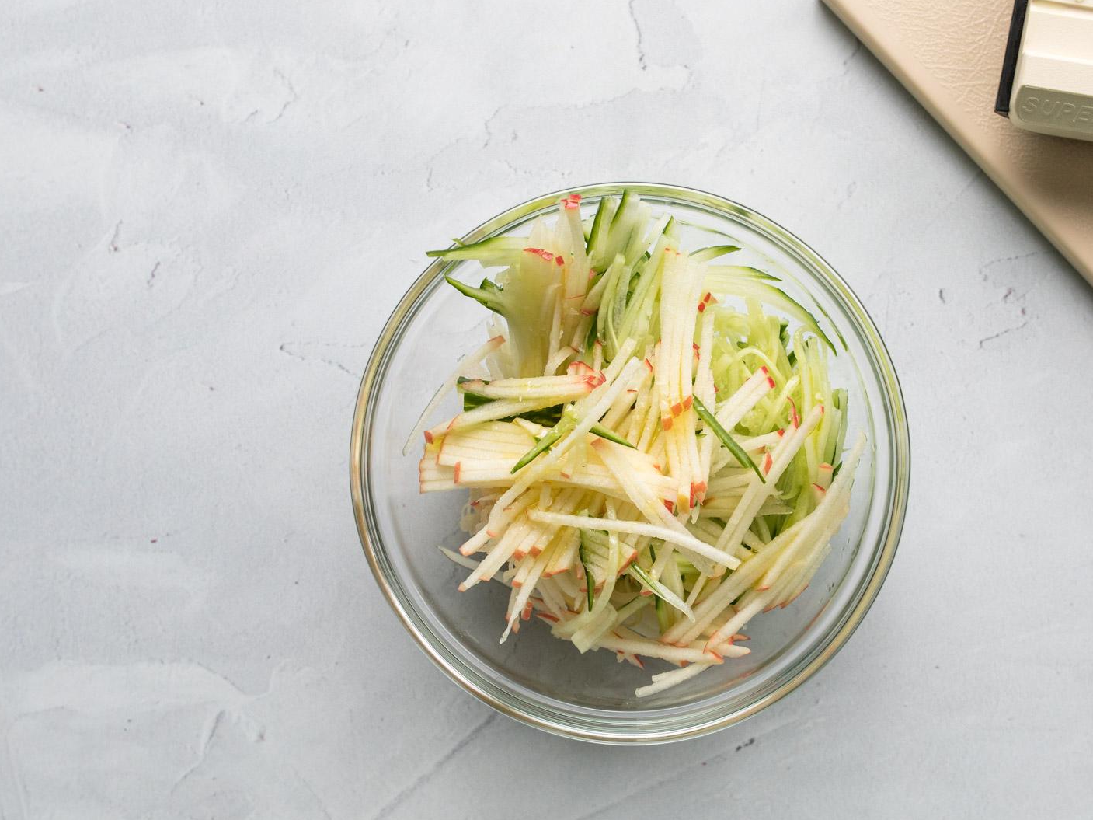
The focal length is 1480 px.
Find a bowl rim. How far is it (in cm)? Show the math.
Position in the image: (890, 509)
Endpoints: (353, 450), (907, 476)
Size in pixels = √((907 − 353)² + (476 − 450)²) = 555 px
Physical size ≈ 18.0 cm
Depth = focal length × physical size ÷ size in pixels = 1480 × 18.0 ÷ 555 = 48.0 cm
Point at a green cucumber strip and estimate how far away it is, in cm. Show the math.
Position in the image: (763, 294)
Endpoints: (711, 267), (845, 340)
Size in pixels = √((845 − 711)² + (340 − 267)²) = 153 px
Physical size ≈ 4.8 cm
Depth = focal length × physical size ÷ size in pixels = 1480 × 4.8 ÷ 153 = 46.4 cm
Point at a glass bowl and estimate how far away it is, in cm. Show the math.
Position in the image: (544, 657)
Endpoints: (363, 532), (908, 472)
Size in pixels = √((908 − 363)² + (532 − 472)²) = 548 px
Physical size ≈ 18.2 cm
Depth = focal length × physical size ÷ size in pixels = 1480 × 18.2 ÷ 548 = 49.2 cm
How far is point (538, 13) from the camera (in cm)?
53.7
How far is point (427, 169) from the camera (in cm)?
53.2
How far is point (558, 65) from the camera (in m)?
0.535
